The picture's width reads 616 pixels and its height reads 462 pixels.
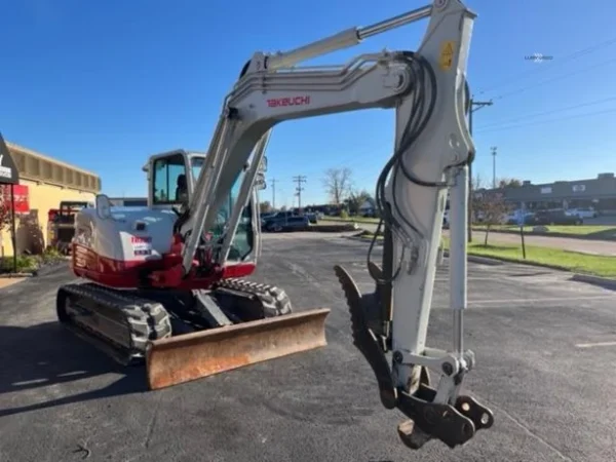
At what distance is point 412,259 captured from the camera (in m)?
4.00

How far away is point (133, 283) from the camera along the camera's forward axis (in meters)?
7.26

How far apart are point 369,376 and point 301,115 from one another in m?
3.05

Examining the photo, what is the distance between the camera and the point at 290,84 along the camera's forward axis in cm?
527

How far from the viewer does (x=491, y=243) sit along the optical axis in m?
28.6

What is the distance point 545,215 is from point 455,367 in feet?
200

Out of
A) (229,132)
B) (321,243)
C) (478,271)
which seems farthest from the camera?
(321,243)

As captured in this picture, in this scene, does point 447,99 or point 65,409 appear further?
point 65,409

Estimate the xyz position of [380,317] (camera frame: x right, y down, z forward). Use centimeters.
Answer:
(57, 68, 418)

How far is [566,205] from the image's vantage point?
77.4 m

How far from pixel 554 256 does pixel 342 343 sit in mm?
16972

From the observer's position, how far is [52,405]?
5.34 meters

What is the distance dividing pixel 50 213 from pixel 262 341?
1878cm

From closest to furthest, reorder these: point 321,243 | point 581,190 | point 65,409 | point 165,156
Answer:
point 65,409 < point 165,156 < point 321,243 < point 581,190

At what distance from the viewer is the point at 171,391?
5711 mm

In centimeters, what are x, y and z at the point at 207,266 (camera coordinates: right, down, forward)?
(-136, 48, 725)

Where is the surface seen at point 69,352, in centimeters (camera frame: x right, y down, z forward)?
(-323, 165, 724)

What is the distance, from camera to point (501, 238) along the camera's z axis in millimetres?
34594

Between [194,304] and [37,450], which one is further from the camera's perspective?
[194,304]

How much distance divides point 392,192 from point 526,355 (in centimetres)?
422

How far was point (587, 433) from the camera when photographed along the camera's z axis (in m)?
4.60

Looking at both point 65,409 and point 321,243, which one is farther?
point 321,243

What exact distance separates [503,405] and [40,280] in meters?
13.5
